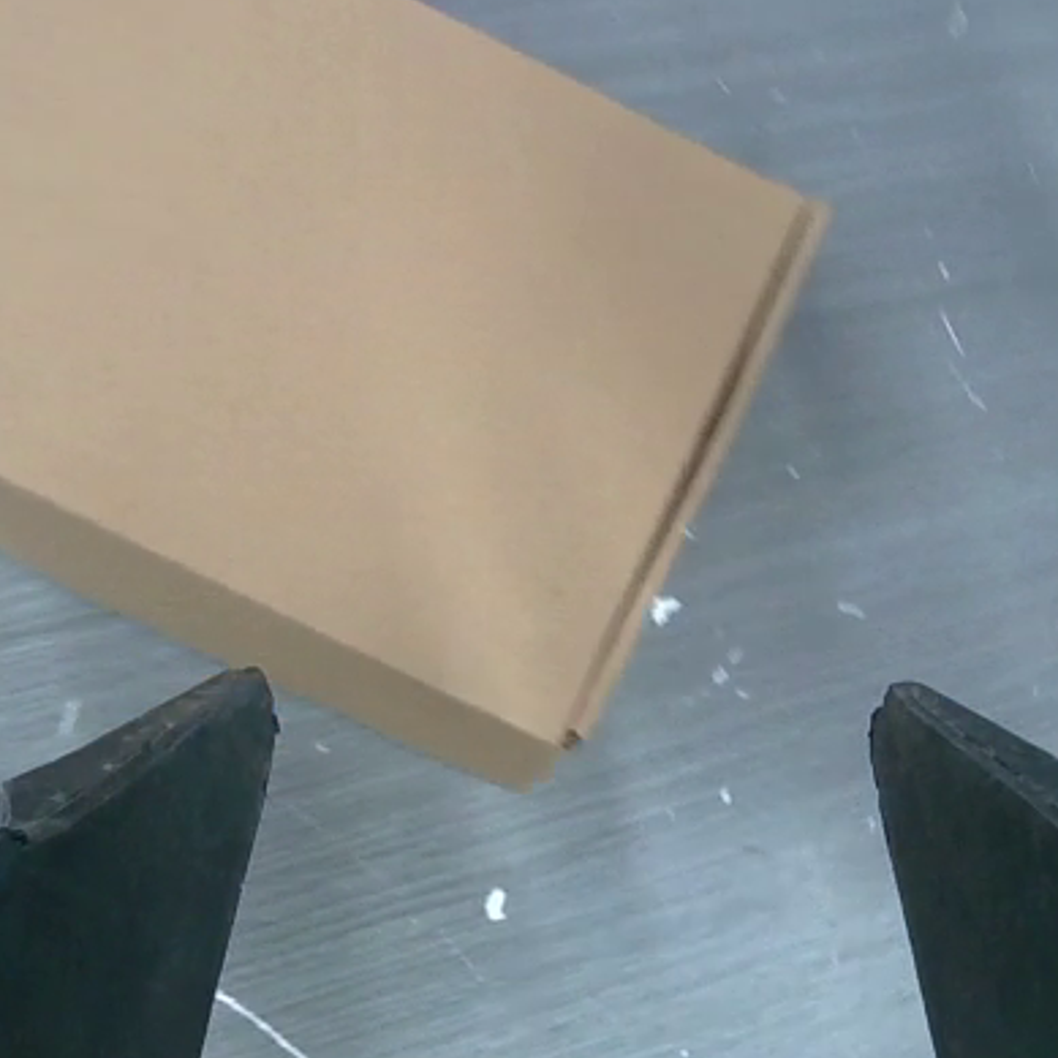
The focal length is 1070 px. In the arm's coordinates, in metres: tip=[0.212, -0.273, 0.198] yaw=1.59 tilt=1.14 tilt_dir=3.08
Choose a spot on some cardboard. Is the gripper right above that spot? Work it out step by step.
Cardboard: at (156, 251)
Spot straight below the gripper: (461, 770)
Error right in the image ≈ -0.090 m
Error up in the image ≈ 0.132 m
Image right, in the arm's axes = (cos(yaw), sin(yaw)) = (cos(1.59), sin(1.59)) = (-0.019, 1.000)
Image up, in the arm's axes = (-sin(yaw), cos(yaw)) = (-1.000, -0.019)
Move = error right * image right + error up * image up = -0.090 * (-0.019, 1.000) + 0.132 * (-1.000, -0.019) = (-0.130, -0.093) m
New position = tip + move = (0.212, -0.273) + (-0.130, -0.093) = (0.082, -0.366) m
Length of the move = sqrt((-0.130)^2 + (-0.093)^2) = 0.160 m
Lined up (within 0.02 m)? 0.160 >= 0.02, so no
